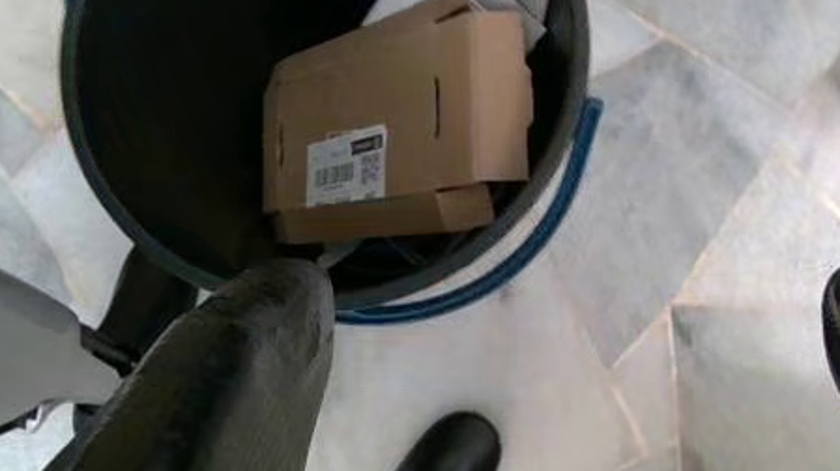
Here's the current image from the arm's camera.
**Question:** Determine the physical width of the brown cardboard box at <395, 116>.
**Answer:** Somewhere near 0.144m.

**Question:** What is the distance between the camera and the brown cardboard box at <395, 116>?
**Answer:** 0.503m from the camera.

